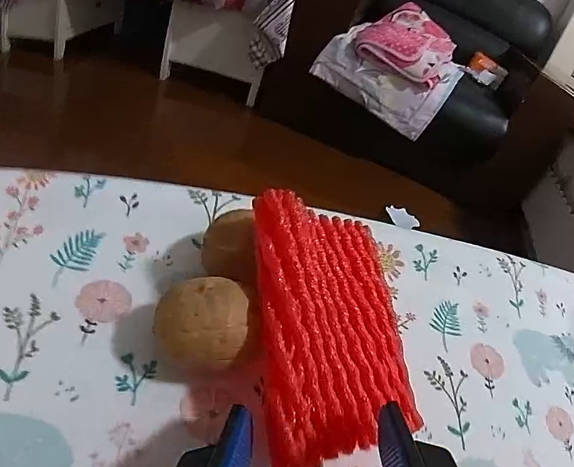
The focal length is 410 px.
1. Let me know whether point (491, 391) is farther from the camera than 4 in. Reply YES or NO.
YES
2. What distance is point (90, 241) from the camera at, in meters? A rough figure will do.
roughly 0.17 m
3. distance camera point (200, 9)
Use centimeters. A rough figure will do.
roughly 123 cm
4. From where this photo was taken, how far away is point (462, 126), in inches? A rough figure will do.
roughly 45 in
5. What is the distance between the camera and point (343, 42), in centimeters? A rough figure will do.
roughly 111 cm
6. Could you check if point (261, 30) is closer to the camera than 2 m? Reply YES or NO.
YES
